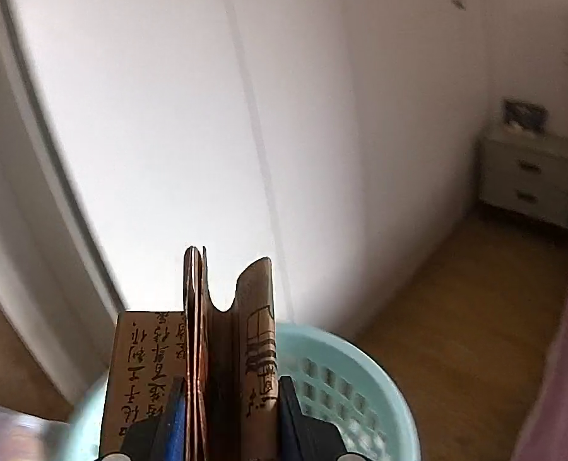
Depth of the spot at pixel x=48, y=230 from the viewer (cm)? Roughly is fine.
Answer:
71 cm.
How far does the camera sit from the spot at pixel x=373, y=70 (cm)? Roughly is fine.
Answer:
95 cm.
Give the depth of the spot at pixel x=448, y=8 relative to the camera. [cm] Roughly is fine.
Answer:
127 cm.
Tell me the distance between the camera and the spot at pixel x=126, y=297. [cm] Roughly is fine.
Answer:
55 cm.
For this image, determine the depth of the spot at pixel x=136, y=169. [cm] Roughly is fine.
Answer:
53 cm.
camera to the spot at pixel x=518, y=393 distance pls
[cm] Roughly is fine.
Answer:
93 cm.
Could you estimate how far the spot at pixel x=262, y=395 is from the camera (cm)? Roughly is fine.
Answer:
10 cm.
